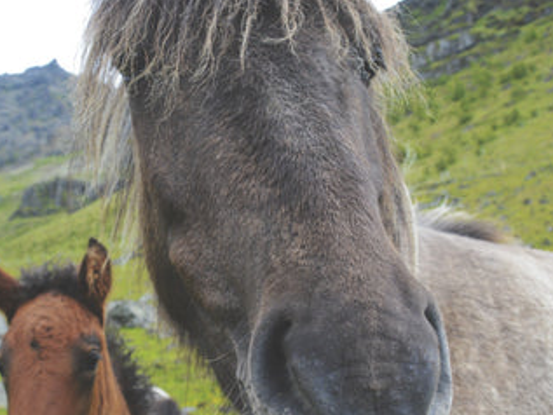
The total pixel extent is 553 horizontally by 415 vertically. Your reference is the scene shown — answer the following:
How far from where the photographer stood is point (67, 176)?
3295 millimetres

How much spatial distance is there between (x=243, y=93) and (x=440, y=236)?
6.32 ft

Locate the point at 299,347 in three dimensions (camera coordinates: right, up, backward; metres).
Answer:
(0.05, -0.37, -1.39)

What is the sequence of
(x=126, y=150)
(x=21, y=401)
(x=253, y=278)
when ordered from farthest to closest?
(x=21, y=401)
(x=126, y=150)
(x=253, y=278)

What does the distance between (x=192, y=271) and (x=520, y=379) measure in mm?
1605

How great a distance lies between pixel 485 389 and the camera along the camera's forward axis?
2424 millimetres

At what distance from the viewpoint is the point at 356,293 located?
4.74 feet

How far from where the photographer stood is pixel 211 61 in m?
2.03

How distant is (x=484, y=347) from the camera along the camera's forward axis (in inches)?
101

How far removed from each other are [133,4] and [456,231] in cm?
283

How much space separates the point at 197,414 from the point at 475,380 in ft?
40.7

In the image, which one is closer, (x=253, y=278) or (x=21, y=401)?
(x=253, y=278)

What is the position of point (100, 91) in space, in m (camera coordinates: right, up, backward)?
(-0.92, 0.61, -2.66)

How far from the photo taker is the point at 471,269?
118 inches

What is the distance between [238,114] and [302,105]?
0.77 ft

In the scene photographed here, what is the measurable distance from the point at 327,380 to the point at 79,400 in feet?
11.5

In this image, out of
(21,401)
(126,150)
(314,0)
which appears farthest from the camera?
(21,401)

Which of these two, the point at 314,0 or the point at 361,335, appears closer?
the point at 361,335

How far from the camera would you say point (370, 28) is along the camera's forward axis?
2.40 meters

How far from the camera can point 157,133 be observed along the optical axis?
2.17 m

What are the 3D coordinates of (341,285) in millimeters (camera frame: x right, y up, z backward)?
(170, -211, -1459)

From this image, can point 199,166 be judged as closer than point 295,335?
No

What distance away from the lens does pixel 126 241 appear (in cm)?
297
